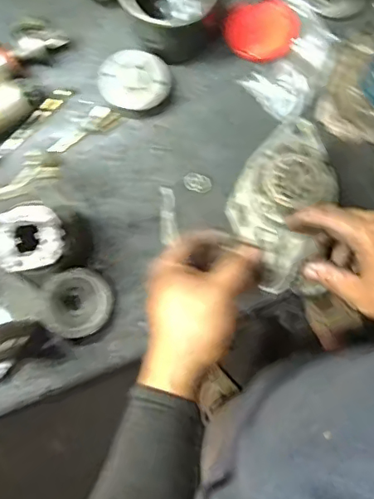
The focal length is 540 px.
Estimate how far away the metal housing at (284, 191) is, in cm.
58.8
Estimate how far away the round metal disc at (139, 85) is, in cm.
69.8
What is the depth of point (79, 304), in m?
0.632
